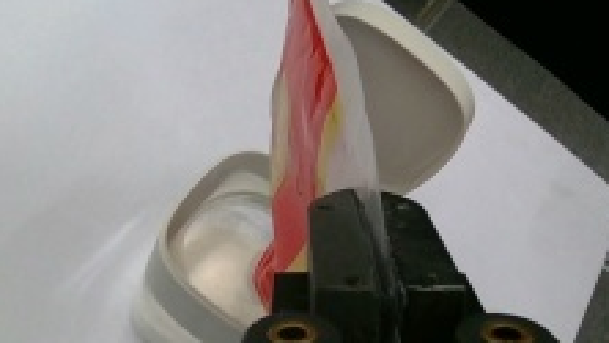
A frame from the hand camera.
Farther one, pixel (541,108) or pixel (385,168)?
Pixel (541,108), it's more distant.

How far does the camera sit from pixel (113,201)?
It's roughly 33.3 cm from the lens.

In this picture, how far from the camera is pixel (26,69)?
35.3 cm, roughly.

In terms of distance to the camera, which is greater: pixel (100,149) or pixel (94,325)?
Pixel (100,149), I'd say.

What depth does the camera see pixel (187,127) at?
37.2 cm.

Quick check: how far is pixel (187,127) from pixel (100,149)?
Around 5.5 cm, point to point.

